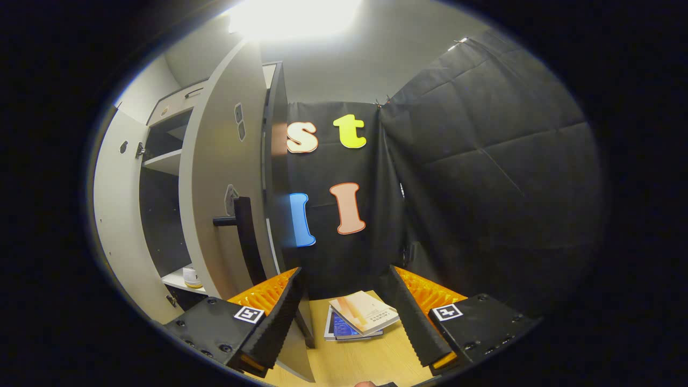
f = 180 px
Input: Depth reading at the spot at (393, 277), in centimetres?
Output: By my estimate, the spot at (393, 277) is 12.6cm from the camera.
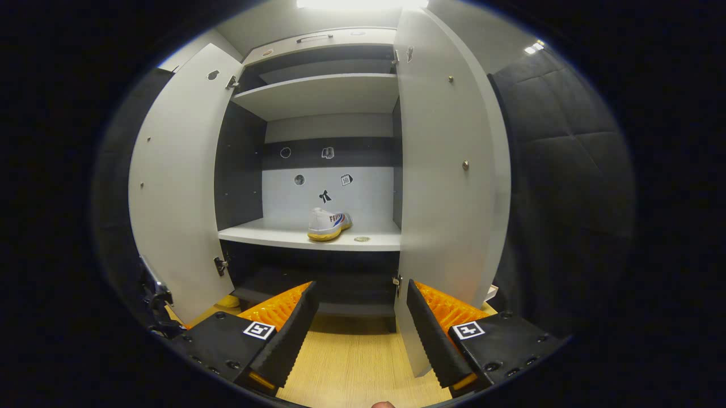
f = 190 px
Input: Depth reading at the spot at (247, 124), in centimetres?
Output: By my estimate, the spot at (247, 124) is 44.6cm from the camera.
